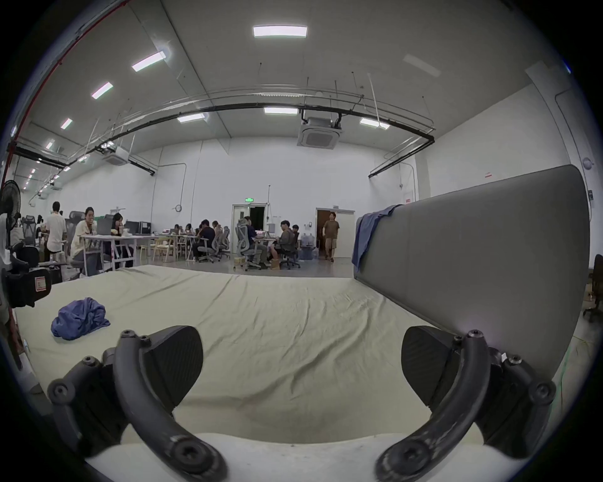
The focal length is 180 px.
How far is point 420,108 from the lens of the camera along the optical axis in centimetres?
382.0

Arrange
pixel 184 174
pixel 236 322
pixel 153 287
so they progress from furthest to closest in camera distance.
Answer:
pixel 184 174
pixel 153 287
pixel 236 322

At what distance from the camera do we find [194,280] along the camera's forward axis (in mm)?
1062

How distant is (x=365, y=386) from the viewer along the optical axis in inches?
11.68

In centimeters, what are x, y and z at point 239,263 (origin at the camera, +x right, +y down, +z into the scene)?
(-167.4, 61.6, 464.0)

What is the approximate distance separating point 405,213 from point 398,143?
824.3 centimetres

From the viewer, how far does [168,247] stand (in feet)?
13.21

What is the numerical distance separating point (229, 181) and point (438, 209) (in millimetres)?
7799

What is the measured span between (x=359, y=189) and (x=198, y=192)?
7208 millimetres

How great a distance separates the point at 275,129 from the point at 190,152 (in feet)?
13.97

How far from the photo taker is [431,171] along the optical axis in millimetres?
6116

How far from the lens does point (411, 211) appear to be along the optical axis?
0.72 m

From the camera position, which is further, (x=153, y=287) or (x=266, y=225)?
(x=266, y=225)

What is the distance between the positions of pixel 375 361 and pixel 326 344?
160 millimetres

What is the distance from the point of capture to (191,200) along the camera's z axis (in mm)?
6842

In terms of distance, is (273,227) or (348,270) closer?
(348,270)

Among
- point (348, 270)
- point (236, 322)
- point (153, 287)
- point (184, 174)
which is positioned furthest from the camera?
point (184, 174)

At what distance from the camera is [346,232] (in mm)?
7561

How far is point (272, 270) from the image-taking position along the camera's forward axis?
4.31 meters

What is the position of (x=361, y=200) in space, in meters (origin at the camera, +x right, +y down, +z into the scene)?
(2.703, -1.793, 7.559)

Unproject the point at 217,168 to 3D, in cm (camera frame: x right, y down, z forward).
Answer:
(-373.5, -324.1, 693.5)

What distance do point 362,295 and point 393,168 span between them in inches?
347.44

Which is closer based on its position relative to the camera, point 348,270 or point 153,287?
point 153,287
